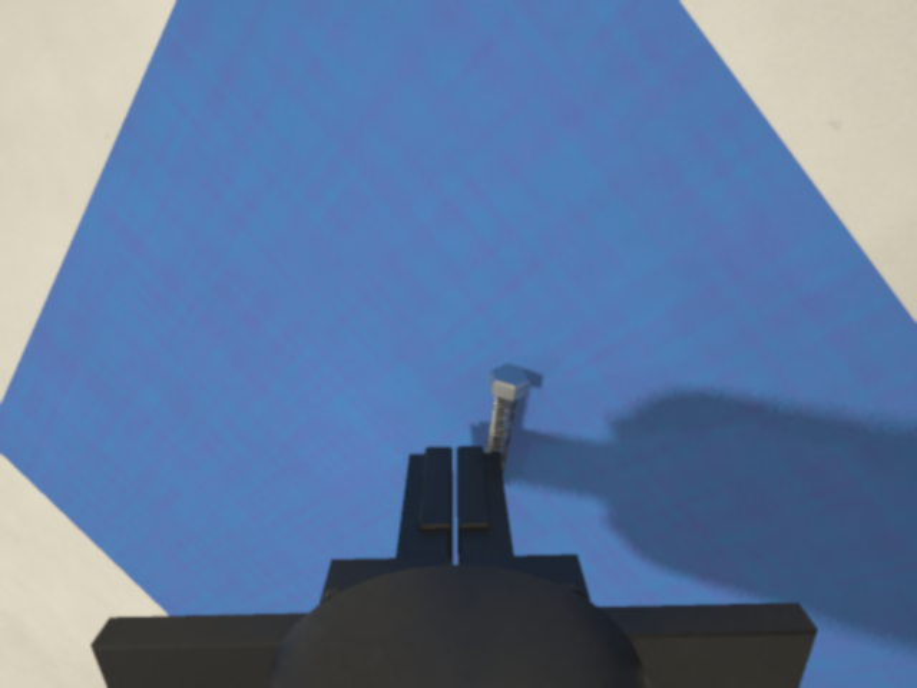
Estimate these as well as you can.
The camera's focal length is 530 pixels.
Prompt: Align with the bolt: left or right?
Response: right

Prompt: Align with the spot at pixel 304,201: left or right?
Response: left

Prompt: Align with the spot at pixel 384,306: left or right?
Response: left

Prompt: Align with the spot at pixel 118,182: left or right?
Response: left

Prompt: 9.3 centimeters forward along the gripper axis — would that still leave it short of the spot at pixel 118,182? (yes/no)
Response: no

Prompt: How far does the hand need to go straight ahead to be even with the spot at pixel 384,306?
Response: approximately 2.0 centimeters

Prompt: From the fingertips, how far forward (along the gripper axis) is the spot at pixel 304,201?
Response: approximately 2.5 centimeters

